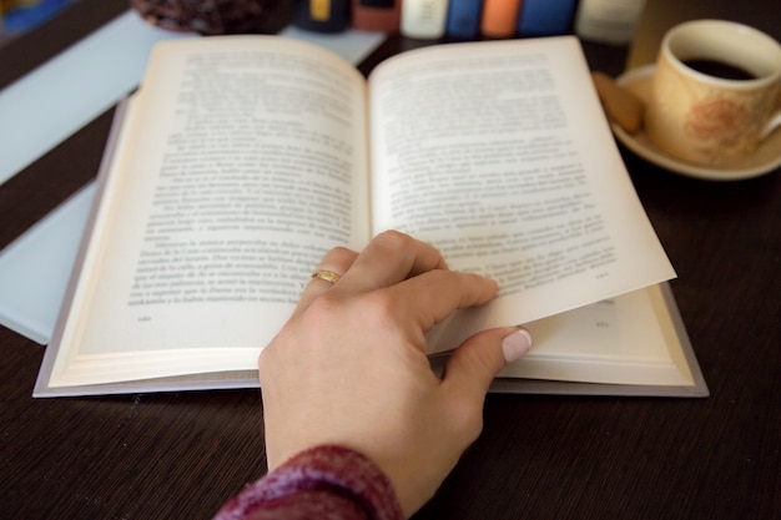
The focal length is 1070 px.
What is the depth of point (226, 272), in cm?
53.8
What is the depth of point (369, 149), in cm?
62.6
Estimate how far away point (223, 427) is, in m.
0.509
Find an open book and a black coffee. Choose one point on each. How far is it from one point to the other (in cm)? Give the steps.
Open book: at (348, 181), depth ~ 59.7 cm
Black coffee: at (719, 70), depth ~ 64.4 cm
Difference in the image plane ~ 23.2 cm
Depth difference = 64.4 - 59.7 = 4.7 cm
Distance = sqrt(difference in the image plane**2 + depth difference**2) = sqrt(23.2**2 + 4.7**2) = 23.7 cm
